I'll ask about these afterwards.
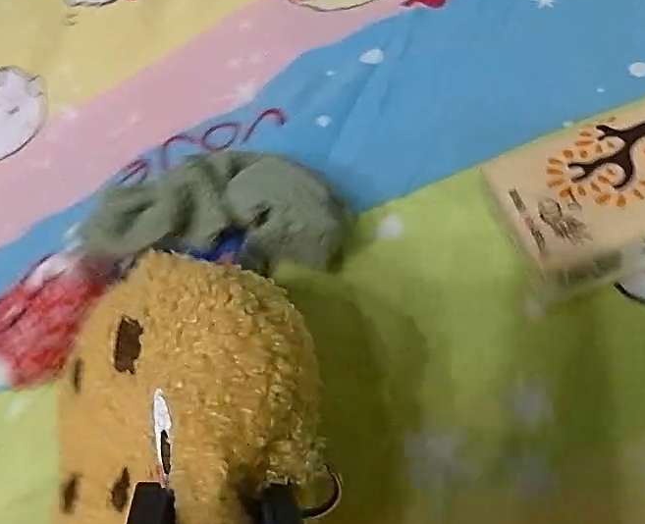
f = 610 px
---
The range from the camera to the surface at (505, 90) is 0.253 m.
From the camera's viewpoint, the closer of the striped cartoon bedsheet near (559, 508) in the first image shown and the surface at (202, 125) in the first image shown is the striped cartoon bedsheet near (559, 508) in the first image shown.
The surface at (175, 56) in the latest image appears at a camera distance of 0.400 m.
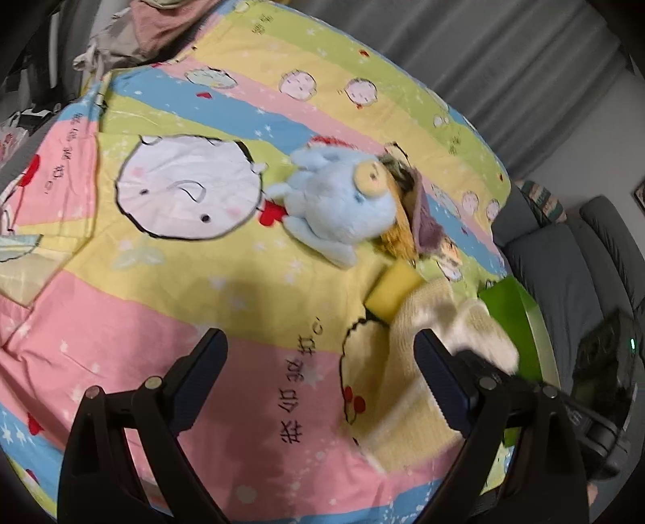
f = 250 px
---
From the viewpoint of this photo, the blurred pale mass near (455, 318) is 0.155 m away.
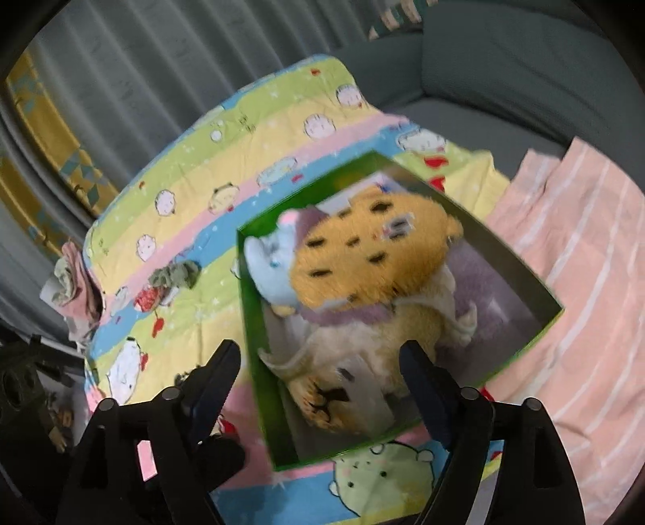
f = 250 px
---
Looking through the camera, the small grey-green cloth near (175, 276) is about 0.384 m away.
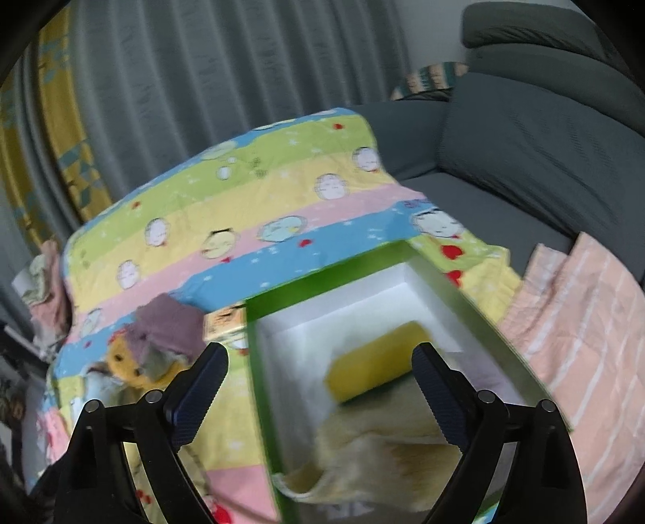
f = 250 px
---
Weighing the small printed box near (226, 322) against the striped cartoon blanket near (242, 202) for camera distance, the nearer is the small printed box.
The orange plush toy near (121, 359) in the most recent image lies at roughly 0.246 m from the camera.
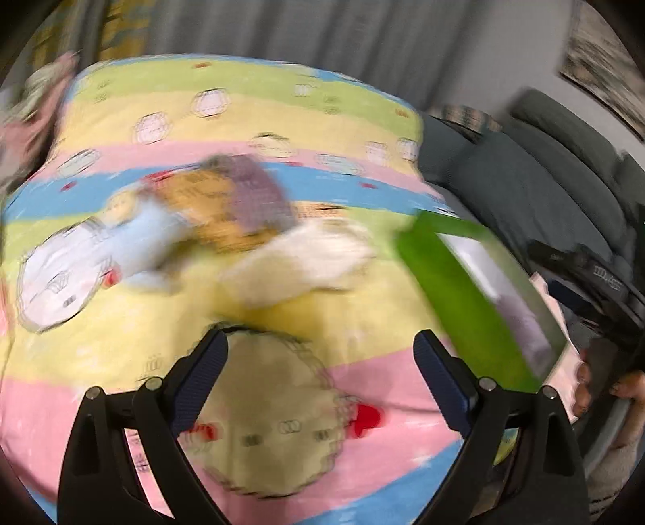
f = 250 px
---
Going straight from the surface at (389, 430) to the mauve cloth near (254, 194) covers 0.255 m.
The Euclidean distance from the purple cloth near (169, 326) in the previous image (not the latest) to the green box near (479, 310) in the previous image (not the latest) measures 0.366 m.
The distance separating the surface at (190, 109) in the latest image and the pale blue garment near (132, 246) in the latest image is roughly 0.434 m.
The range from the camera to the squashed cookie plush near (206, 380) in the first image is 0.117 m.
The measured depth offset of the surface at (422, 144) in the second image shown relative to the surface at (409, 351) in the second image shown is 0.388 m.
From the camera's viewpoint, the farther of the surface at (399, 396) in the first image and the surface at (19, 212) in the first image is the surface at (19, 212) in the first image.
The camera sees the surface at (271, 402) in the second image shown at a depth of 0.137 m.
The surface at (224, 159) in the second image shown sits 0.227 m from the camera.
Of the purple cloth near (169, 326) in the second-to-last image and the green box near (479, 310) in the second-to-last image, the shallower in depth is the green box.
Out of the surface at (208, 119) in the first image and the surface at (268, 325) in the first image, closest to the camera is the surface at (268, 325) in the first image.
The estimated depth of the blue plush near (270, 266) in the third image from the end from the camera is 0.234 m.
